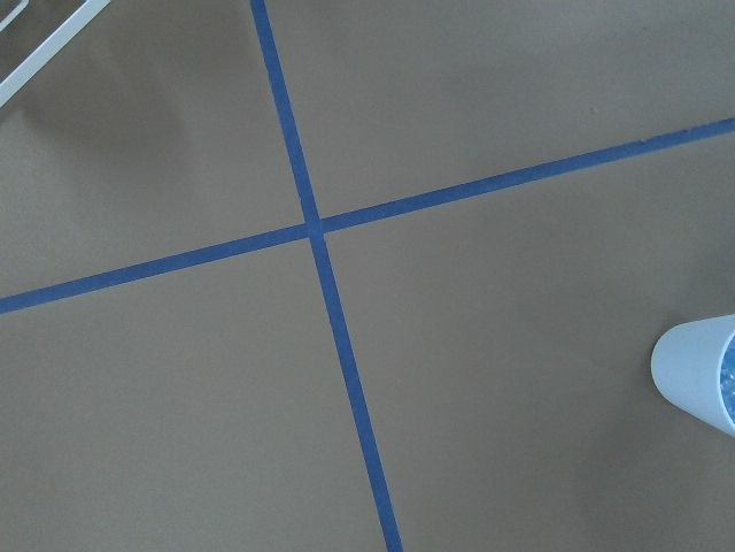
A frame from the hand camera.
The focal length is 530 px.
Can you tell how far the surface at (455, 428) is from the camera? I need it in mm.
Depth: 352 millimetres.
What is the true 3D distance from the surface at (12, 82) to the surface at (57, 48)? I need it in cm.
3.7 centimetres
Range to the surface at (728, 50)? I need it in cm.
37.3 centimetres, roughly.
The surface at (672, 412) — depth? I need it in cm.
The depth is 35.6 centimetres.
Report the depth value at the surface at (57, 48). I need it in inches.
That's 14.1 inches.
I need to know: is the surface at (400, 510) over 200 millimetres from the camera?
Yes.
